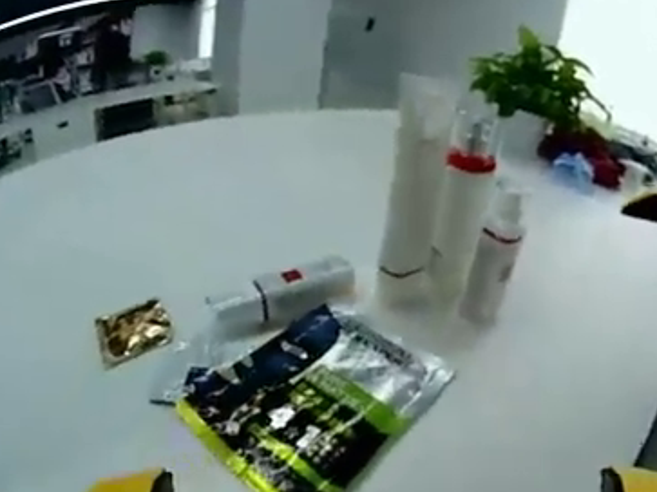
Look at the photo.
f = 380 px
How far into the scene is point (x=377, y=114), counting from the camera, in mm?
It's roughly 1252 mm from the lens.
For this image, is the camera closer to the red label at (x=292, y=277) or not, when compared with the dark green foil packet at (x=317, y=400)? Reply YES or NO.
NO
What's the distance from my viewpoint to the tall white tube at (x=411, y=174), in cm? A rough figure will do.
Close to 26 cm.
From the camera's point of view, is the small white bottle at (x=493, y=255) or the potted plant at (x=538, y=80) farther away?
The potted plant is more distant.
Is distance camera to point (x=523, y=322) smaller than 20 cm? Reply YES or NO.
NO
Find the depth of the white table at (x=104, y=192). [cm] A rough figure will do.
Depth: 55 cm.
